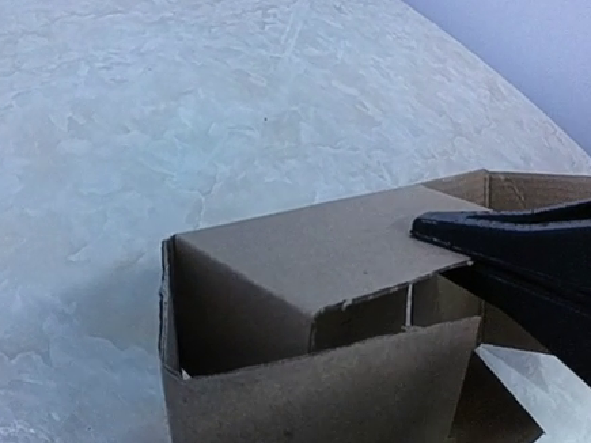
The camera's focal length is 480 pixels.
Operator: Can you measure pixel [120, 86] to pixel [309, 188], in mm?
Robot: 142
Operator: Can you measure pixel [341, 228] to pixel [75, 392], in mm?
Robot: 120
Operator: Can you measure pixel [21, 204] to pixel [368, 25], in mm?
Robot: 437
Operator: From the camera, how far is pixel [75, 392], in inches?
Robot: 6.4
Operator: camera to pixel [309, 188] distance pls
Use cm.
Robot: 28.7
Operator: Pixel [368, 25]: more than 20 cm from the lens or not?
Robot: Yes.
